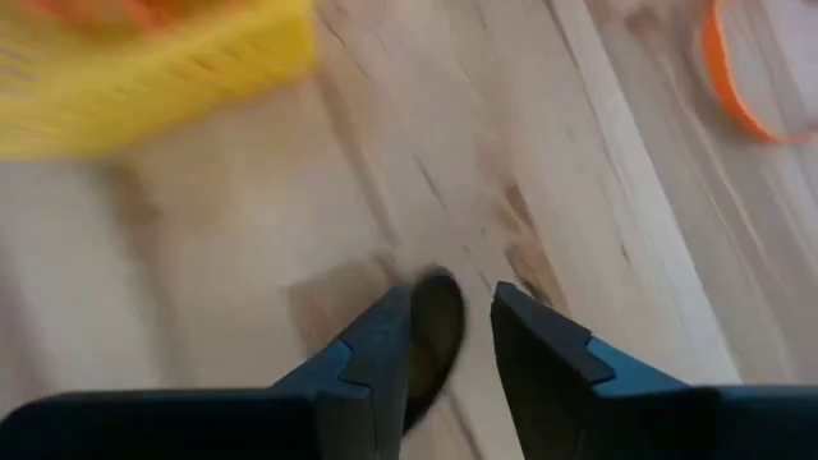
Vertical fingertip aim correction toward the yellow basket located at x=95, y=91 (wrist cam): up
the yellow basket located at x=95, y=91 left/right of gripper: left
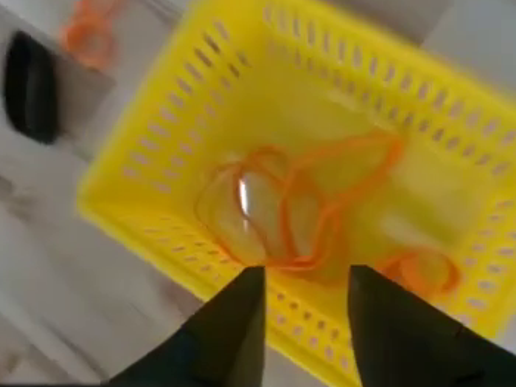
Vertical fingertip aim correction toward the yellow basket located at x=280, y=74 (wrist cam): up
